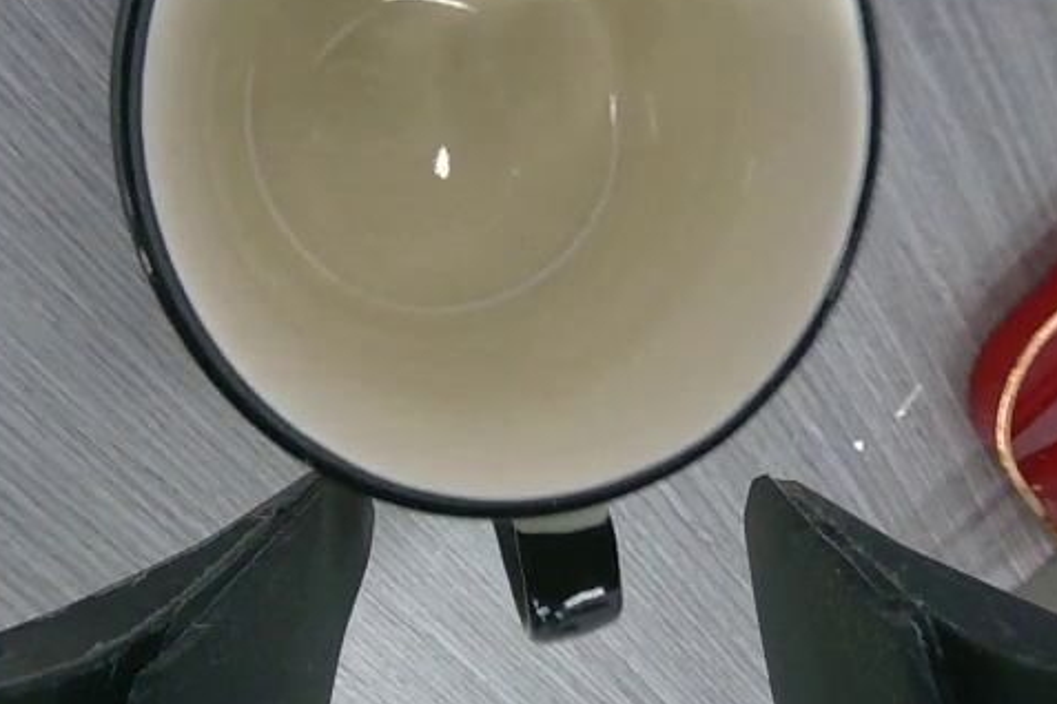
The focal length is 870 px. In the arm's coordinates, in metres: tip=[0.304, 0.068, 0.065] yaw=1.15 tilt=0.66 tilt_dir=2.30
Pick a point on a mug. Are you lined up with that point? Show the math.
Mug: pixel (497, 147)
Spot straight below the gripper: (556, 503)
Error right in the picture ≈ 0.002 m
Error up in the picture ≈ 0.058 m
Picture right, in the arm's axes = (cos(yaw), sin(yaw)) = (cos(1.15), sin(1.15)) = (0.408, 0.913)
Picture up, in the arm's axes = (-sin(yaw), cos(yaw)) = (-0.913, 0.408)
Move = error right × picture right + error up × picture up = 0.002 × (0.408, 0.913) + 0.058 × (-0.913, 0.408) = (-0.052, 0.025) m
Goal = tip + move = (0.304, 0.068) + (-0.052, 0.025) = (0.252, 0.093) m
Length of the move = √((-0.052)² + 0.025²) = 0.058 m
Lined up (within 0.02 m)? 0.058 ≥ 0.02, so no
